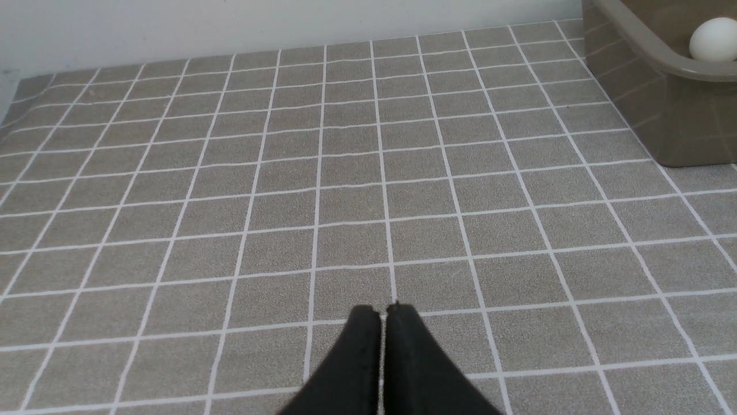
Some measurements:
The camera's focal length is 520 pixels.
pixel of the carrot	Not in view.
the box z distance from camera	0.330 m.
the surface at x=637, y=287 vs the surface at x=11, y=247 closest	The surface at x=637, y=287.
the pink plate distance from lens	Not in view.
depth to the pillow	Not in the image.
